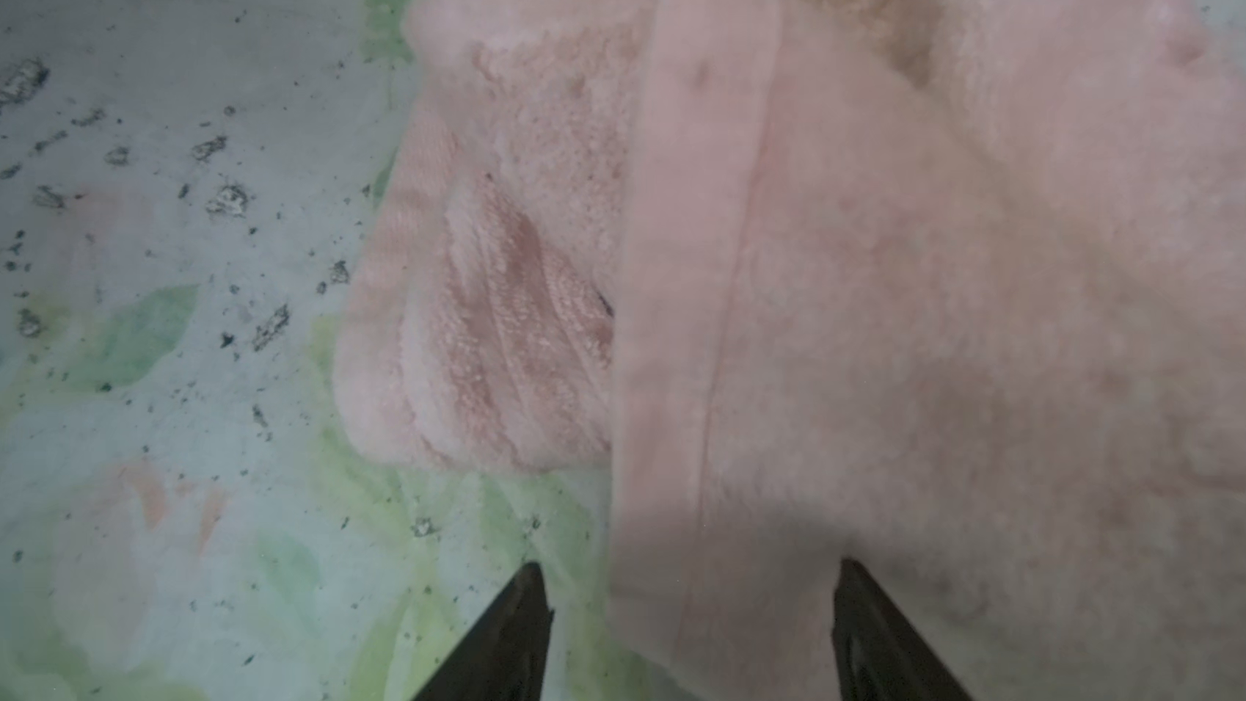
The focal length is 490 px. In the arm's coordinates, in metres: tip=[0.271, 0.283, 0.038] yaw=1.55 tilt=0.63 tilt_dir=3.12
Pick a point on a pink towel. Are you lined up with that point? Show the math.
Pink towel: at (858, 227)
Going straight down, the gripper lands at: (685, 588)
Gap right in the picture ≈ 0.023 m
Gap up in the picture ≈ 0.054 m
Picture right, in the arm's axes = (cos(yaw), sin(yaw)) = (cos(1.55), sin(1.55)) = (0.021, 1.000)
Picture up, in the arm's axes = (-sin(yaw), cos(yaw)) = (-1.000, 0.021)
Move = gap right × picture right + gap up × picture up = 0.023 × (0.021, 1.000) + 0.054 × (-1.000, 0.021) = (-0.054, 0.024) m
Target = tip + move = (0.271, 0.283) + (-0.054, 0.024) = (0.217, 0.307) m
Length of the move = √((-0.054)² + 0.024²) = 0.059 m
Lined up (within 0.02 m)? 0.059 ≥ 0.02, so no
